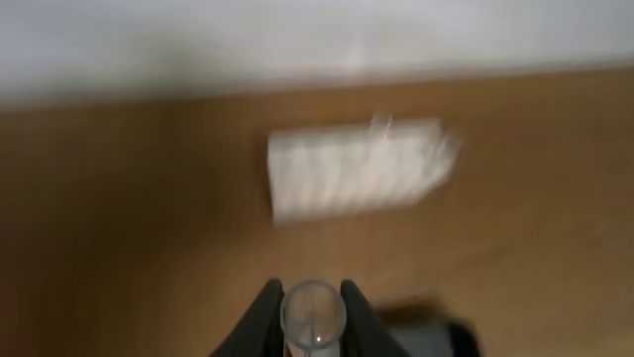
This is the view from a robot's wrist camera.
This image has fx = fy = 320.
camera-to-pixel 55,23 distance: 31.5 cm.
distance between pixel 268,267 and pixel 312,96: 23.6 cm.
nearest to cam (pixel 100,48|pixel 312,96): Pixel 100,48.
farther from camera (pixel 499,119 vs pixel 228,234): Pixel 499,119.
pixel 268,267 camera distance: 35.8 cm.
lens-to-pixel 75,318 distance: 32.1 cm.
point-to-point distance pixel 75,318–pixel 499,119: 58.0 cm.
